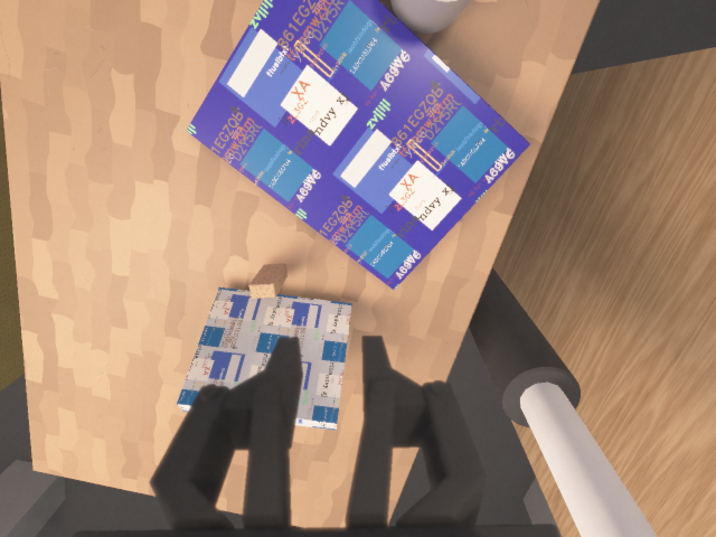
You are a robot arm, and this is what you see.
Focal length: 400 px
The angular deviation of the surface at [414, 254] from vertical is 90°.
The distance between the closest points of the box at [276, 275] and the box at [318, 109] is 61 mm.
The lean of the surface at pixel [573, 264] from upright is 0°.
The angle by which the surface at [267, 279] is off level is 89°.
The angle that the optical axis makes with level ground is 68°.
